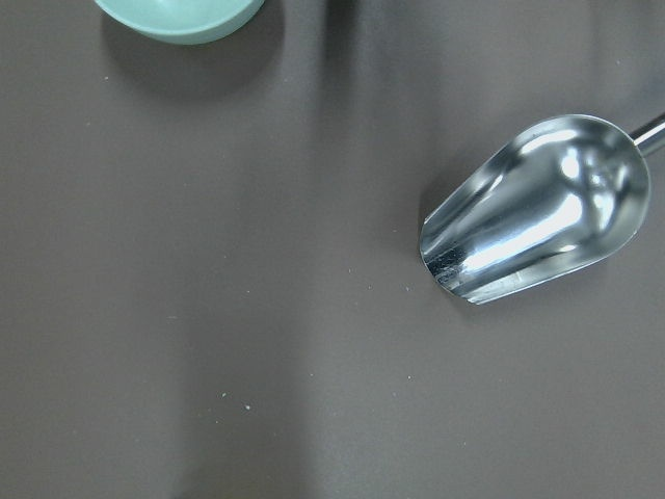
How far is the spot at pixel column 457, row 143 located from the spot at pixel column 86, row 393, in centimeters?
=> ~32.3 cm
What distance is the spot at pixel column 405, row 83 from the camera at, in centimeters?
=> ~34.9 cm
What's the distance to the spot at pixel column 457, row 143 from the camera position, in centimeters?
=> ~34.8 cm
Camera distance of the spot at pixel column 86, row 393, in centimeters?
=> ~34.5 cm
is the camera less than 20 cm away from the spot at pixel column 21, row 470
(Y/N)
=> N
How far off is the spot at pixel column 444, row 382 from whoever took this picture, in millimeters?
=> ~343 mm
